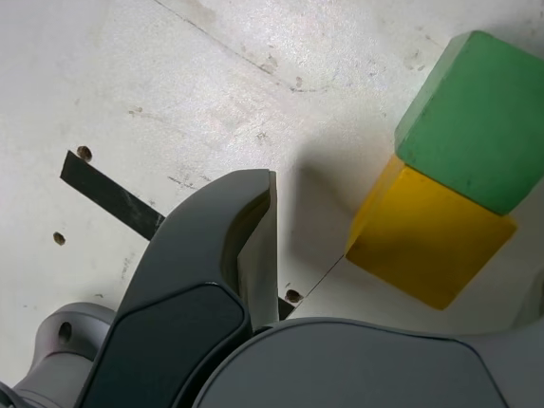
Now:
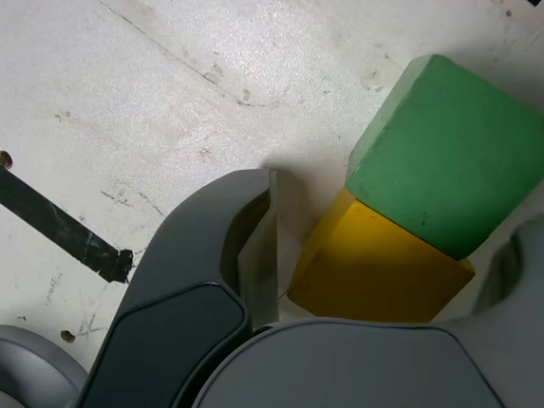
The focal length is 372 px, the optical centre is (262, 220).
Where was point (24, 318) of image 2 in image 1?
[101, 295]
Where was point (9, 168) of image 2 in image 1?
[88, 161]
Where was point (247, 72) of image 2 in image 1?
[299, 61]
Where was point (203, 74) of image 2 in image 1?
[259, 66]
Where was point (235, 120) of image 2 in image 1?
[289, 106]
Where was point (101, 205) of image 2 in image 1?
[169, 189]
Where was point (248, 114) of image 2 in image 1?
[300, 99]
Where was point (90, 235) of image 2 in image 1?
[159, 217]
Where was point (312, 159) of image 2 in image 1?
[360, 137]
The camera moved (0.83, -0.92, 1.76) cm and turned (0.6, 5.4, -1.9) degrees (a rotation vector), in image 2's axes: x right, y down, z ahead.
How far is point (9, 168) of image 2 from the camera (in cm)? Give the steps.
In image 1: (88, 161)
Lens distortion: small
Without the rotation = (88, 161) rotated by (-0.6, -5.4, 1.9) degrees = (46, 155)
Shift in x = 46 − 9 = 37 px
Pixels from centre = 46 − 262 = -216 px
Depth = (focal length × move right − pixels from centre × move ahead) / shift = (372 × 0.83 − (-216) × 1.76) / 37 = (308.76 − (-380.16)) / 37 = 688.92 / 37 = 18.6 cm
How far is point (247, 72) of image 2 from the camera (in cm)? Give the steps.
In image 1: (299, 61)
Lens distortion: small
Without the rotation = (299, 61) rotated by (-0.6, -5.4, 1.9) degrees = (269, 67)
Shift in x = 269 − 247 = 22 px
Pixels from centre = 269 − 262 = 7 px
Depth = (focal length × move right − pixels from centre × move ahead) / shift = (372 × 0.83 − 7 × 1.76) / 22 = (308.76 − 12.32) / 22 = 296.44 / 22 = 13.5 cm
